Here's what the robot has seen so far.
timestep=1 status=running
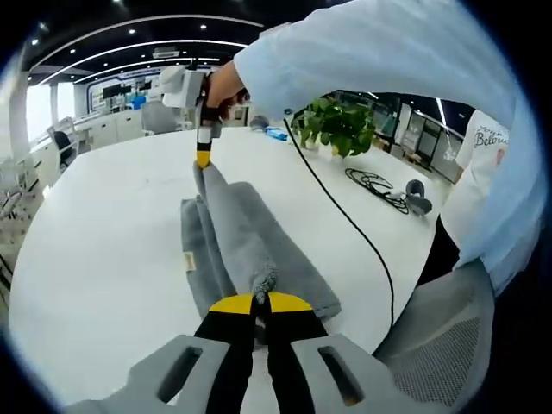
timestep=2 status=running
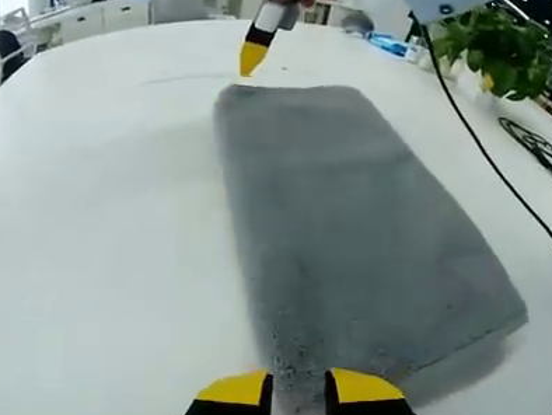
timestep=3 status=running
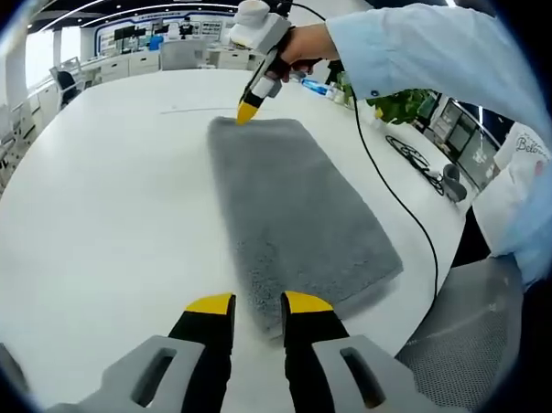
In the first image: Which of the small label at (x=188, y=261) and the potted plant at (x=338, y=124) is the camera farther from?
The potted plant.
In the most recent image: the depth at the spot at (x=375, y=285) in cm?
About 17.7 centimetres.
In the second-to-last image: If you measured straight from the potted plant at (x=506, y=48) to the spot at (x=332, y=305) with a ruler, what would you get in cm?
About 73.7 centimetres.
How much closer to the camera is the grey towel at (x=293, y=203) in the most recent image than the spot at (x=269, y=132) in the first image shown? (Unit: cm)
75.2 centimetres.
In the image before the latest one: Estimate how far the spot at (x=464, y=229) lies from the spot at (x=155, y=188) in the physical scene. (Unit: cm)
About 26.2 centimetres.
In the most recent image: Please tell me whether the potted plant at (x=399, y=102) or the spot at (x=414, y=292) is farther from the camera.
The potted plant at (x=399, y=102).
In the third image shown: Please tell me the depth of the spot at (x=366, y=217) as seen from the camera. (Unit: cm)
About 24.9 centimetres.
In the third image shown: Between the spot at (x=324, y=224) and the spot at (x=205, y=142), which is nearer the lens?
The spot at (x=324, y=224).
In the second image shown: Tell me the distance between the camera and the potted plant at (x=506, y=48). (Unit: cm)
About 47.2 centimetres.
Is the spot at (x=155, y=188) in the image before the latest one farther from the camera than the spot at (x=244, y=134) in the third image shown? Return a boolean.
False
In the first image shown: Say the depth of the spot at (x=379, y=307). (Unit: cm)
About 24.2 centimetres.
